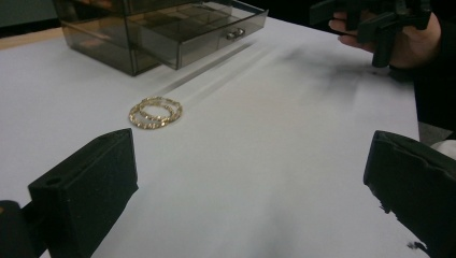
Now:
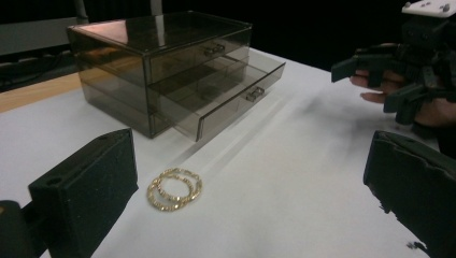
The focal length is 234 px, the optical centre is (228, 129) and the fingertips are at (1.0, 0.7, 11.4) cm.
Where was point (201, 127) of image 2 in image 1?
[180, 52]
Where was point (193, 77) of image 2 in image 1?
[173, 18]
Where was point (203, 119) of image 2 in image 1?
[181, 44]
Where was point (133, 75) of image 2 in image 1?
[112, 8]
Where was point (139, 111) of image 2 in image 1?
[119, 46]
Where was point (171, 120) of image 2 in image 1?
[154, 58]
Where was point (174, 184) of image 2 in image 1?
[155, 110]
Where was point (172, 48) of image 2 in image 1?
out of view
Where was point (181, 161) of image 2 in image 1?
[163, 93]
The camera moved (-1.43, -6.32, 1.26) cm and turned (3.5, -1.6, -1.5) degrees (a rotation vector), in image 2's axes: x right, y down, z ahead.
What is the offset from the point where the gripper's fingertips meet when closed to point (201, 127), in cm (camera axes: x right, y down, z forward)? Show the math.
Same point in image 1: (180, 52)
Lens distortion: small
Corrected for the turn = (180, 52) rotated by (-3.5, 1.6, 1.5) degrees = (189, 67)
Shift in y = 67 − 127 = -60 px
Pixels from centre = 67 − 129 = -62 px
Depth = (focal length × move down − pixels from centre × move ahead) / shift = (234 × (-6.32) − (-62) × 1.26) / (-60) = (-1478.88 − (-78.12)) / (-60) = -1400.76 / (-60) = 23.3 cm
Right of the camera = (x − centre x) × depth / focal length = (201 − 228) × 23.3 / 234 = -2.7 cm
Down from the camera = (y − centre y) × depth / focal length = (127 − 129) × 23.3 / 234 = -0.2 cm
Offset = (right, down, depth) − fingertips = (-2.7, -0.2, 23.3) − (1.0, 0.7, 11.4) = (-3.7, -0.9, 11.9) cm
Is that point where the fingertips would close? no
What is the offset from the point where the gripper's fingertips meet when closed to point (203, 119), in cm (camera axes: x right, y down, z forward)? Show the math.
Same point in image 1: (181, 44)
Lens distortion: small
Corrected for the turn = (181, 44) rotated by (-3.5, 1.6, 1.5) degrees = (191, 59)
Shift in y = 59 − 119 = -60 px
Pixels from centre = 59 − 129 = -70 px
Depth = (focal length × move down − pixels from centre × move ahead) / shift = (234 × (-6.32) − (-70) × 1.26) / (-60) = (-1478.88 − (-88.2)) / (-60) = -1390.68 / (-60) = 23.2 cm
Right of the camera = (x − centre x) × depth / focal length = (203 − 228) × 23.2 / 234 = -2.5 cm
Down from the camera = (y − centre y) × depth / focal length = (119 − 129) × 23.2 / 234 = -1.0 cm
Offset = (right, down, depth) − fingertips = (-2.5, -1.0, 23.2) − (1.0, 0.7, 11.4) = (-3.5, -1.7, 11.8) cm
Is that point where the fingertips would close? no
